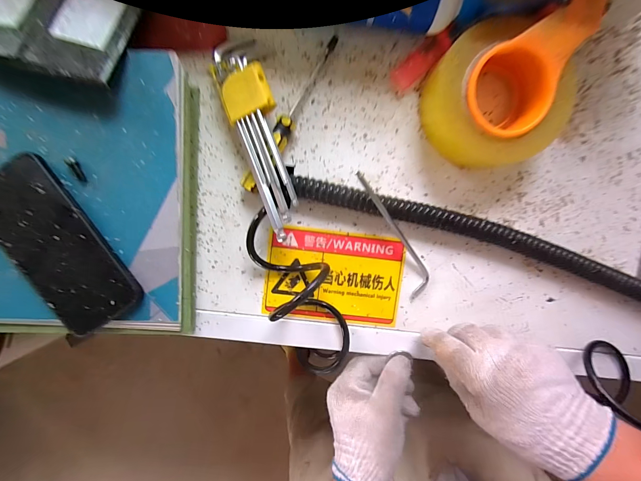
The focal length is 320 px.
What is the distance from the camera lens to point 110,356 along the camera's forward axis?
4.011ft

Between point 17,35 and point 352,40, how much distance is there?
0.973 ft

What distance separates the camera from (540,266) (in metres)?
0.358

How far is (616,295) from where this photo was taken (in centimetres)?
35.9

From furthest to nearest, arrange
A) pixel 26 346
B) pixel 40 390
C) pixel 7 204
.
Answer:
pixel 40 390, pixel 26 346, pixel 7 204

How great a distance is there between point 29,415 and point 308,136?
1.538 metres

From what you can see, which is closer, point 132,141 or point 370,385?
point 132,141

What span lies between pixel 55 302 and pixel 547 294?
1.660 ft

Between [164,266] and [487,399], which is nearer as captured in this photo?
[487,399]

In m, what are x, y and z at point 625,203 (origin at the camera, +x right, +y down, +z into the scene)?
(0.340, -0.041, 0.354)

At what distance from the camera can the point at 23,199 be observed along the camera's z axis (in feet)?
0.936

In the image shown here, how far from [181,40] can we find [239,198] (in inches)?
6.37

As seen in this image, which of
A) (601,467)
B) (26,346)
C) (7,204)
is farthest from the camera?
(26,346)

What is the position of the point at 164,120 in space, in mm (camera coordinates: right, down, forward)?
(-143, -110, 291)

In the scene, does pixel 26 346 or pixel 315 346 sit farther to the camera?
pixel 26 346

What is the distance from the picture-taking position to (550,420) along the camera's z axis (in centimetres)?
25.5

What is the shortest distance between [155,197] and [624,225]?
50.0 cm

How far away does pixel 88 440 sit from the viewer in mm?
1273

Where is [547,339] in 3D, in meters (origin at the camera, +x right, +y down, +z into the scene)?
(0.259, 0.113, 0.363)

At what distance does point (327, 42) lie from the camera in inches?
12.80

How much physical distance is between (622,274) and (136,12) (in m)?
0.555

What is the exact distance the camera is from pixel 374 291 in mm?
354

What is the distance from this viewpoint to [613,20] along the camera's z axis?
1.080 feet
